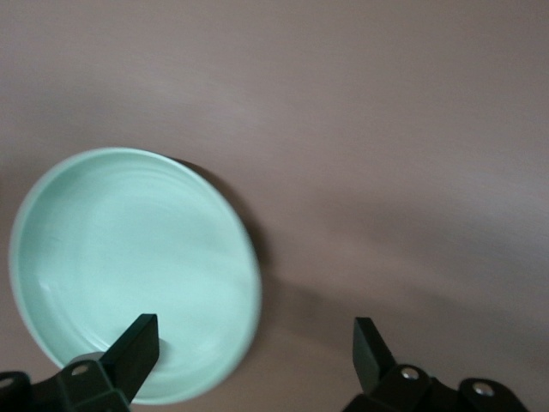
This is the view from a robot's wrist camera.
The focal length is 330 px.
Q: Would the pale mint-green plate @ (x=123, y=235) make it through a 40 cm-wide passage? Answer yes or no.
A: yes
